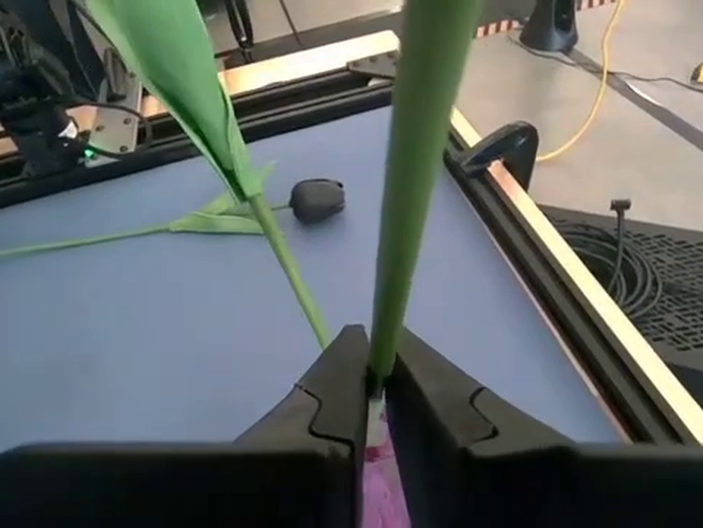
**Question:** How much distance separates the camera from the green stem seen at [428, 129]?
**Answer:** 5.3 centimetres.

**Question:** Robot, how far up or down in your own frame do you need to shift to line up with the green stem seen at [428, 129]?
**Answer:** 5.1 centimetres up.

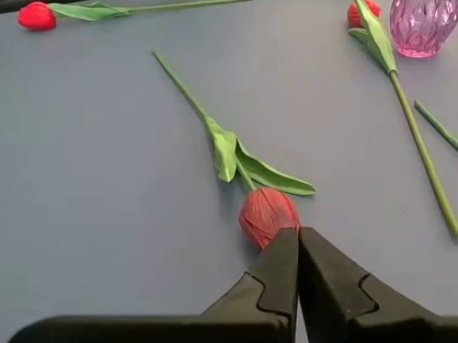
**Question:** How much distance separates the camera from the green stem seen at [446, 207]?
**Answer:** 21.0 centimetres.

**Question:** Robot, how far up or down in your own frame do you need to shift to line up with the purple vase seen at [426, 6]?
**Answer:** 9.4 centimetres up.

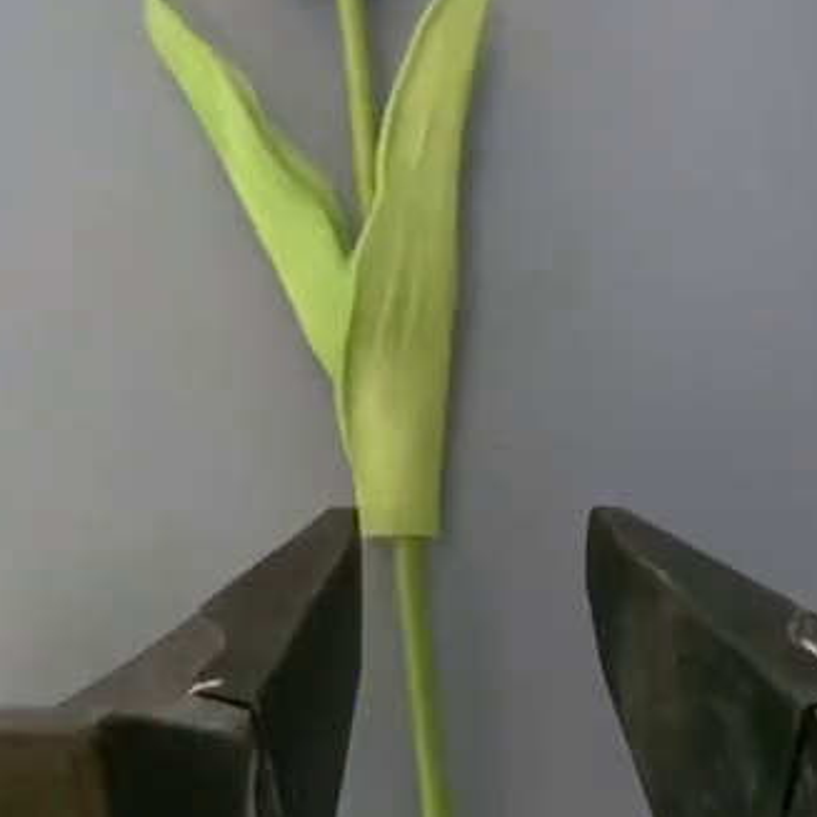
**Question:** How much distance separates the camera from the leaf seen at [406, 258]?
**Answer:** 13.2 centimetres.

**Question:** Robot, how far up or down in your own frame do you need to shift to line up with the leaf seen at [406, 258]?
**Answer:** 3.3 centimetres up.

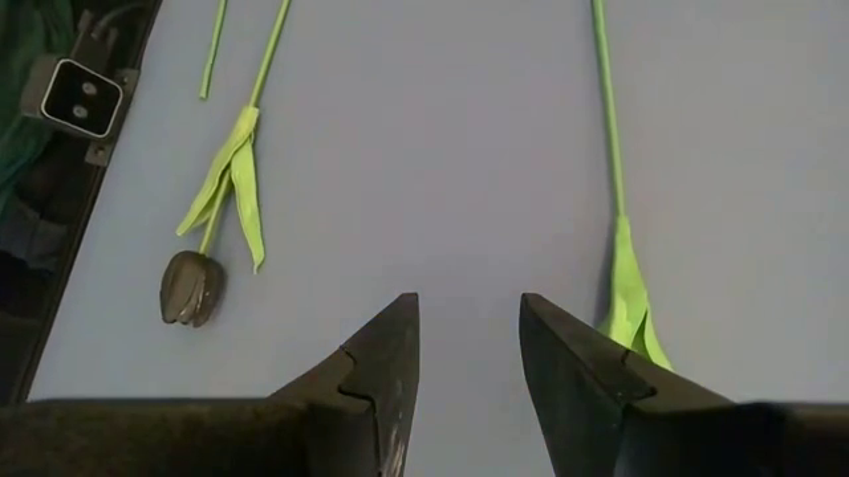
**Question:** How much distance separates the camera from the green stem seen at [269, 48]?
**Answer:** 30.2 centimetres.

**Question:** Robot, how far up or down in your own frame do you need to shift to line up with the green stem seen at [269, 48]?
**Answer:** 7.8 centimetres up.

